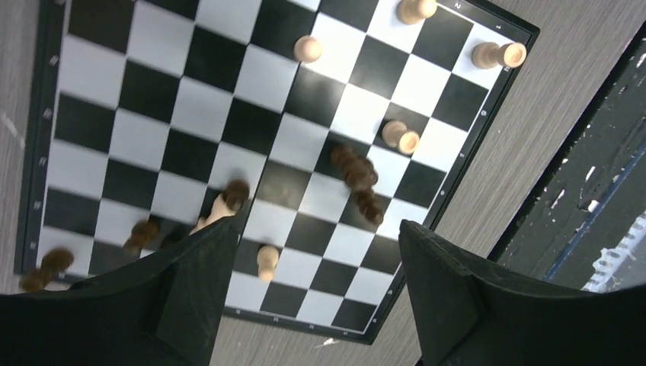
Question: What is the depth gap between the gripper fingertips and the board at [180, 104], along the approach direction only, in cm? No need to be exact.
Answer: 9 centimetres forward.

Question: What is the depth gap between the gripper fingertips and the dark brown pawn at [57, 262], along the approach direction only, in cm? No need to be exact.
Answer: 2 centimetres forward.

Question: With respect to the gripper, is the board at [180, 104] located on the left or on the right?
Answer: Left, that's it.

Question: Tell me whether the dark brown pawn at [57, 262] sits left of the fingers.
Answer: Yes.

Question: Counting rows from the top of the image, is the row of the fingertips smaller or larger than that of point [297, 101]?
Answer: The row number is larger for the fingertips.

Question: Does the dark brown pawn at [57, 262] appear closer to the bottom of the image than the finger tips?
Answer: Yes.

